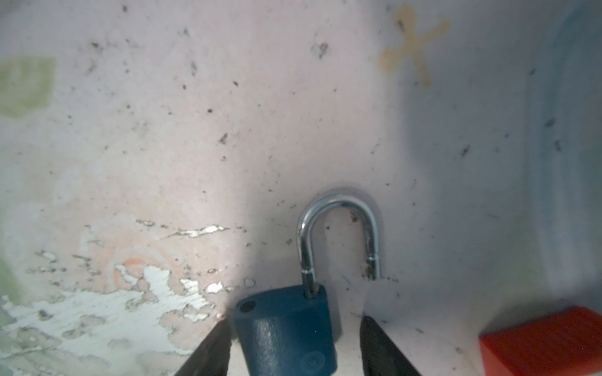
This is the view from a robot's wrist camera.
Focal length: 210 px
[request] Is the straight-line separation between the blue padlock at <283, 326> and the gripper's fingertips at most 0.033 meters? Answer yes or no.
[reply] yes
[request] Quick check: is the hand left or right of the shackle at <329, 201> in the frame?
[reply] left
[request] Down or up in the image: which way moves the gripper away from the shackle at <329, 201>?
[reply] down
